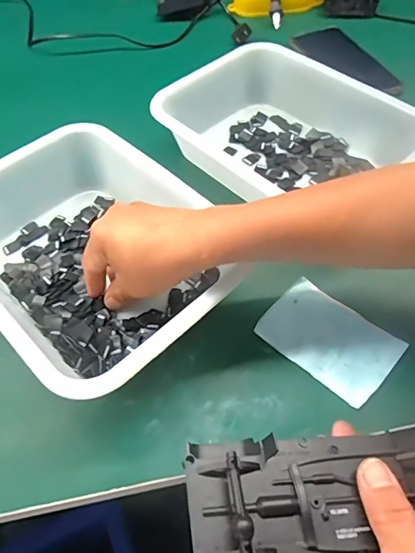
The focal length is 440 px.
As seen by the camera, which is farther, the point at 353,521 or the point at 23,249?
the point at 23,249

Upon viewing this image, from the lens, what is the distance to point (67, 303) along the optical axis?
37.6 cm

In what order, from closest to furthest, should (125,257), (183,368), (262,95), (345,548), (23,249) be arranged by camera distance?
(345,548)
(125,257)
(183,368)
(23,249)
(262,95)

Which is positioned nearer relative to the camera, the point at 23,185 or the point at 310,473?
the point at 310,473

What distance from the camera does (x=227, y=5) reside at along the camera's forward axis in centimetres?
68.3

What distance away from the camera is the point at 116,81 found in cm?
58.5

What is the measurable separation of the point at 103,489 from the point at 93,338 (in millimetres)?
110

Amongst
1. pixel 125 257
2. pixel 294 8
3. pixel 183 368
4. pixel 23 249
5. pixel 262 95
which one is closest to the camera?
pixel 125 257

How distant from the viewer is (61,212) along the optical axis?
45.4 centimetres

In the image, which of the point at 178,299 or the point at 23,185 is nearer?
the point at 178,299

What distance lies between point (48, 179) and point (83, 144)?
5.0cm

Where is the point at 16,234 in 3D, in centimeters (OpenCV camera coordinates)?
(-18.9, -4.2, 43.5)

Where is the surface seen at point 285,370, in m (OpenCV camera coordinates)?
(0.060, 0.073, 0.349)

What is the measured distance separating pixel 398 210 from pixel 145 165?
22.5 cm

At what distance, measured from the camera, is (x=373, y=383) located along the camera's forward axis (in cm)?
34.0

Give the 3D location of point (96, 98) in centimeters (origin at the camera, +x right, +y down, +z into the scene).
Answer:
(-14.6, -23.3, 57.5)

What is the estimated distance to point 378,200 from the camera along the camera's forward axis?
0.280m

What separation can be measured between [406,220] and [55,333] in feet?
0.897

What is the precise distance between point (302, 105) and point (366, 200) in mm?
265

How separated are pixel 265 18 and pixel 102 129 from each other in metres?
0.381

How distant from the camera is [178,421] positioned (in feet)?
1.076

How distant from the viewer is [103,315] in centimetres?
36.5

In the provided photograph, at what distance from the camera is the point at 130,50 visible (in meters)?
0.626
